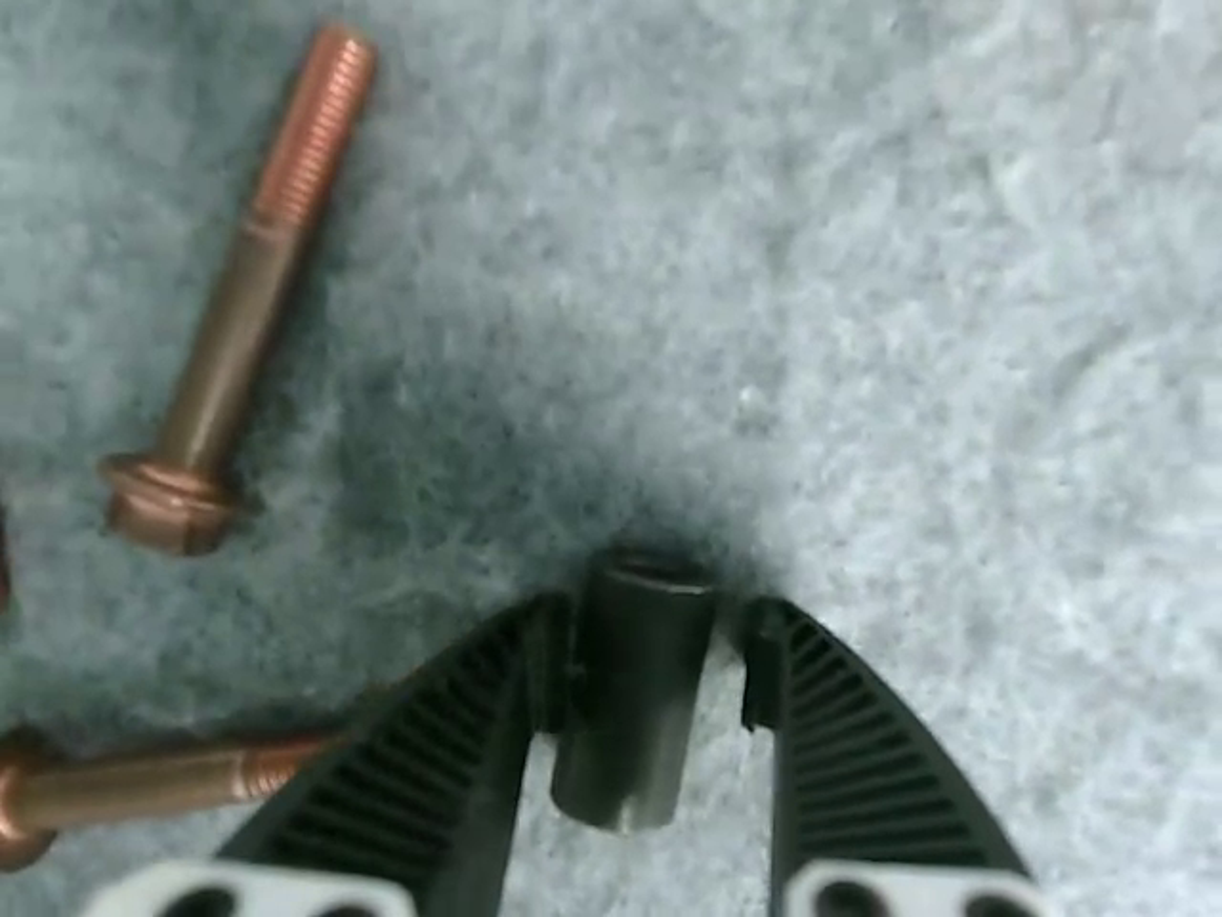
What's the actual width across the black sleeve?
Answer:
About 1.6 centimeters
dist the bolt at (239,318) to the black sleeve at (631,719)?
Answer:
About 7.3 centimeters
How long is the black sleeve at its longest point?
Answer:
About 3.4 centimeters
